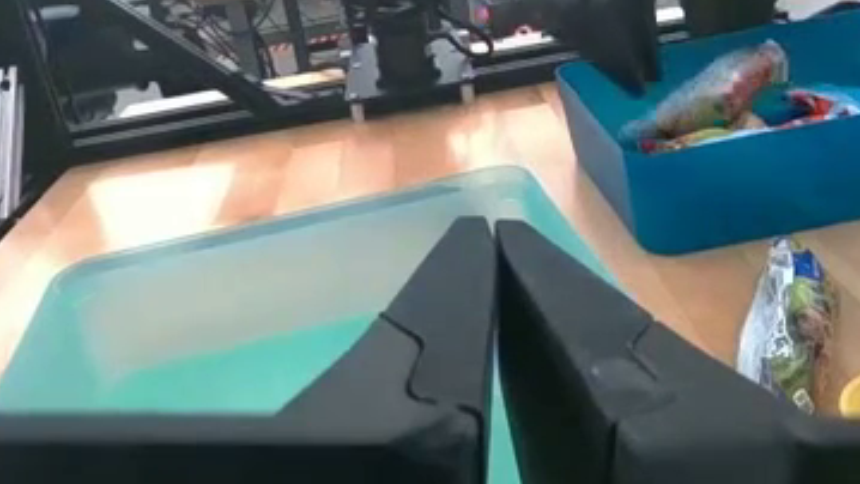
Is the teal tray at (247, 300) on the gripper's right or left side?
left
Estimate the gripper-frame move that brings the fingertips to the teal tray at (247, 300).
left 11.2 cm / down 18.6 cm / forward 27.7 cm
